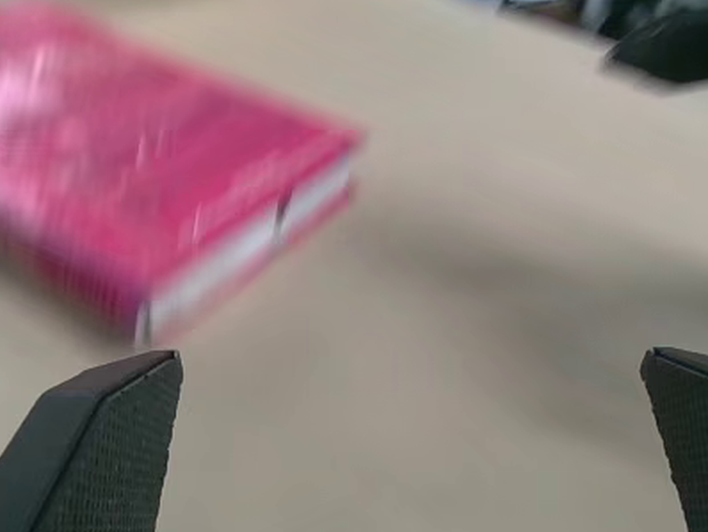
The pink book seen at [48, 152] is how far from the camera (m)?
about 0.287 metres

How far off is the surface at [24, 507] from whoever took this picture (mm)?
about 59 millimetres

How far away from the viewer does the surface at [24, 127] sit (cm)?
about 30.0 centimetres

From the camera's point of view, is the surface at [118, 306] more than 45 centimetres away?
nope

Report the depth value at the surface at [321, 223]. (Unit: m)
about 0.326 metres

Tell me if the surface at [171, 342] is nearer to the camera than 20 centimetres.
nope

